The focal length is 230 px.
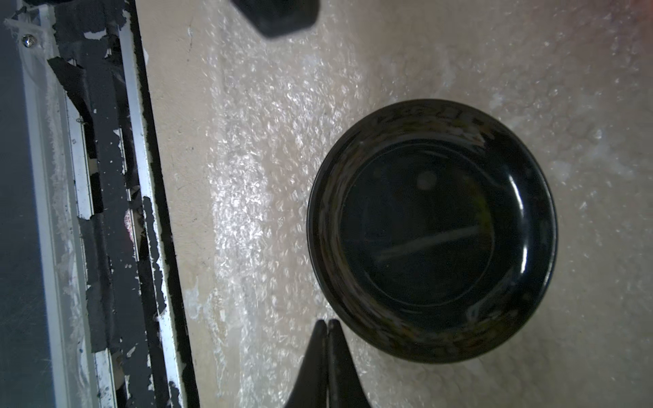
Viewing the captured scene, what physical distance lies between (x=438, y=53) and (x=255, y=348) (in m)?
0.238

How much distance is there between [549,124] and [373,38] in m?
0.138

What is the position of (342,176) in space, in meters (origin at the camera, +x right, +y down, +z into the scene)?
(0.013, -0.017, 0.155)

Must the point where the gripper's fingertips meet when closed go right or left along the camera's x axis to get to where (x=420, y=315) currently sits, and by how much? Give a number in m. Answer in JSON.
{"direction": "right", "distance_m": 0.062}

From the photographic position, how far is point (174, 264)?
170 mm

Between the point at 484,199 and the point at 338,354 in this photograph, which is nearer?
the point at 338,354

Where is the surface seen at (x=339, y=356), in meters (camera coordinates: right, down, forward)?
(0.005, 0.045, 0.073)

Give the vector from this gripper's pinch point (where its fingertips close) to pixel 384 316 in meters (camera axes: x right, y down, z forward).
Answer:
(0.038, 0.017, 0.052)

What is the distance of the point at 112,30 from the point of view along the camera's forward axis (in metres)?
0.185

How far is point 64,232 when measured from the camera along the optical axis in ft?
0.557

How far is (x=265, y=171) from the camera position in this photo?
0.555 feet

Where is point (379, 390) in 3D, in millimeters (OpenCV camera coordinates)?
(37, 117, 153)

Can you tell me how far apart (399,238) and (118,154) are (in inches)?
8.61

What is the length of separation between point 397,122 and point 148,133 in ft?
0.616

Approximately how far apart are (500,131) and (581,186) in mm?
75

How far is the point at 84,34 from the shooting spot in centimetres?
18.4

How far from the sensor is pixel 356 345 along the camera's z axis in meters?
0.156

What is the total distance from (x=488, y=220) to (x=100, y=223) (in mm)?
280

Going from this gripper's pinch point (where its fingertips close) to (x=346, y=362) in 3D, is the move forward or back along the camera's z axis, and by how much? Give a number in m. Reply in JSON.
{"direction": "back", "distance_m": 0.025}

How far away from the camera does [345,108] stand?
0.557 feet

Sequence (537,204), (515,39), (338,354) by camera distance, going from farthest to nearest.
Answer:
1. (515,39)
2. (537,204)
3. (338,354)

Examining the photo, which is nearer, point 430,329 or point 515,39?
point 430,329

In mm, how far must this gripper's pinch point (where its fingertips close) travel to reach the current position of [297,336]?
75

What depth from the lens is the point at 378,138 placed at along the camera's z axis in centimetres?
15.4

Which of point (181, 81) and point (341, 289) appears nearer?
point (341, 289)

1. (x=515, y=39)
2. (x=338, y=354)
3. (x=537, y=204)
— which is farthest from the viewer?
(x=515, y=39)

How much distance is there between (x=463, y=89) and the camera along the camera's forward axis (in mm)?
166
